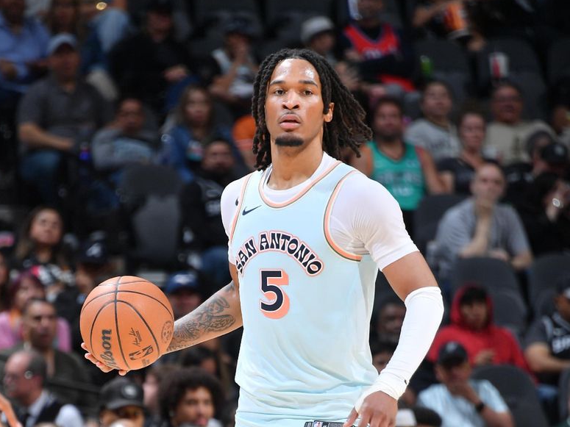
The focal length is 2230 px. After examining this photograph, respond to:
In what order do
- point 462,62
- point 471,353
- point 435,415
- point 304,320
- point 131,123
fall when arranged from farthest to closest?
point 462,62, point 131,123, point 471,353, point 435,415, point 304,320

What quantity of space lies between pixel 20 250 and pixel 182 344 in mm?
8937

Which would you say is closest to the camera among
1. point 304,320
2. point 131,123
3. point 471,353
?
point 304,320

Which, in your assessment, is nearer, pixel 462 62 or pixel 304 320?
pixel 304 320

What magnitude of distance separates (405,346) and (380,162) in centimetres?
1170

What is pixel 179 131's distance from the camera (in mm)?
18985

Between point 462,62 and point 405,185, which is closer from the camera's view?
point 405,185

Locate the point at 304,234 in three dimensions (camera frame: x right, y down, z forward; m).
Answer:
(0.07, 0.07, 7.29)

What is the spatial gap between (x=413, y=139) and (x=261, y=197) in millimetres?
12540

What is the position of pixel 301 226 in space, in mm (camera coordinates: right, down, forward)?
(53, 44, 7324)

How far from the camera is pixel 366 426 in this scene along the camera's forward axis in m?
6.51

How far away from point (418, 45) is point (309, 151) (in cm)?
1565

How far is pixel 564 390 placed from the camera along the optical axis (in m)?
15.3

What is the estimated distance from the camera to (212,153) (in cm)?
1791

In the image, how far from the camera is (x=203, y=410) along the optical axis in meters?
13.4

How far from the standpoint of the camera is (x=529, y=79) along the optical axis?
76.5ft

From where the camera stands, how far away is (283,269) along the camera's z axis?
7.31 meters

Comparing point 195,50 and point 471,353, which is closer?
point 471,353

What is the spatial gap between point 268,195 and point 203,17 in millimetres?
15274

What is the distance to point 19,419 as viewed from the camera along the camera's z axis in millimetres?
13424

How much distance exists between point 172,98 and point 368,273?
13349 millimetres

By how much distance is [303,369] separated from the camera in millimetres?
7238

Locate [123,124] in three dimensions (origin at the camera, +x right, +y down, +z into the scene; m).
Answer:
(-1.38, -0.76, 18.97)
